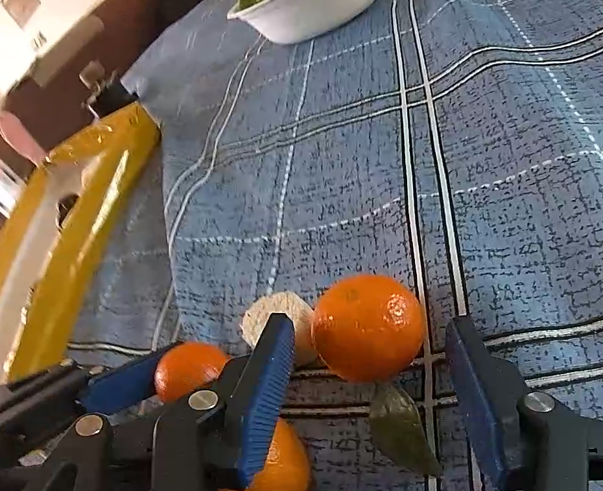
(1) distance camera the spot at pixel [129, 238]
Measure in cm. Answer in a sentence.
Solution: The depth of the spot at pixel [129, 238] is 28.3 centimetres.
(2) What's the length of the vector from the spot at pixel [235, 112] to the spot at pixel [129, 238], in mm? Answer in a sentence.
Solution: The segment joining the spot at pixel [235, 112] and the spot at pixel [129, 238] has a length of 127 millimetres.
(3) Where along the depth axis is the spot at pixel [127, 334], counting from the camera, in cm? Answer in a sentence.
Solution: The spot at pixel [127, 334] sits 22.3 centimetres from the camera.
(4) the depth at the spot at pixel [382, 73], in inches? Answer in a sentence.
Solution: In this image, the depth of the spot at pixel [382, 73] is roughly 9.1 inches.
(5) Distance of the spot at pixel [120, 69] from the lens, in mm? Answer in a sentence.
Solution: The camera is separated from the spot at pixel [120, 69] by 1432 millimetres.
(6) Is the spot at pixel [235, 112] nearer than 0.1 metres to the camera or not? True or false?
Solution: false
